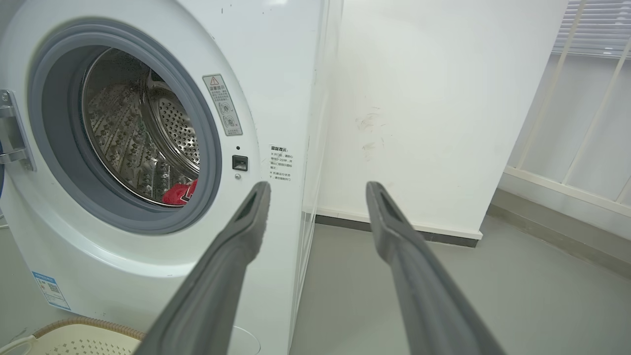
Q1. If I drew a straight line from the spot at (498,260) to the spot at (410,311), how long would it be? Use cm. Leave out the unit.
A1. 114.9

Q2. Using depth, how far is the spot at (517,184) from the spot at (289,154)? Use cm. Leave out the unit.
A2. 155.2

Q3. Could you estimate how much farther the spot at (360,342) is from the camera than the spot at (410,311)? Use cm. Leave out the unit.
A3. 53.3

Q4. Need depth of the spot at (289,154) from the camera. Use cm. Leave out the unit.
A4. 32.1

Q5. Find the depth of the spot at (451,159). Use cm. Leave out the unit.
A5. 87.7

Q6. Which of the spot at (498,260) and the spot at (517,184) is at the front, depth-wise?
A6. spot at (498,260)

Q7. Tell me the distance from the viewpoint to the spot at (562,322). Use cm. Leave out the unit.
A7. 68.4

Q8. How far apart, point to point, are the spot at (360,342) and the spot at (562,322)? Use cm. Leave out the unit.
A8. 64.5

